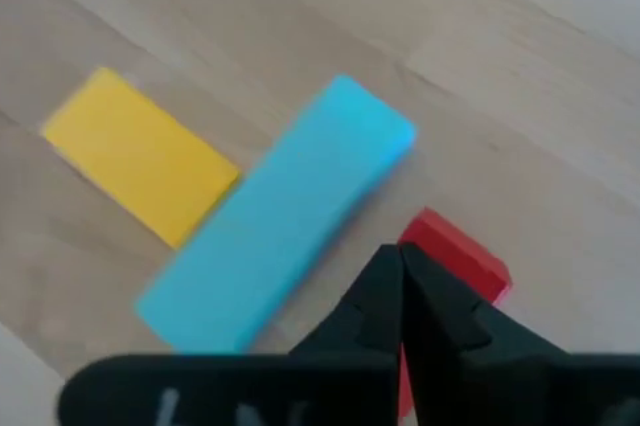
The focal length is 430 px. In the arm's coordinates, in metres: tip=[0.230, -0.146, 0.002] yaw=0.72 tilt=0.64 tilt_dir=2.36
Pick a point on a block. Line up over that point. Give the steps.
Block: at (226, 281)
Spot straight below the gripper: (398, 273)
Gap right in the image: about -0.044 m
Gap up in the image: about -0.004 m
Image right, in the arm's axes = (cos(yaw), sin(yaw)) = (cos(0.72), sin(0.72)) = (0.752, 0.659)
Image up, in the arm's axes = (-sin(yaw), cos(yaw)) = (-0.659, 0.752)
Move = gap right * image right + gap up * image up = -0.044 * (0.752, 0.659) + (-0.004) * (-0.659, 0.752) = (-0.030, -0.032) m
Target = tip + move = (0.230, -0.146) + (-0.030, -0.032) = (0.200, -0.178) m
Distance to move = sqrt((-0.030)^2 + (-0.032)^2) = 0.044 m
Lined up already (within 0.02 m)? 0.044 >= 0.02, so no
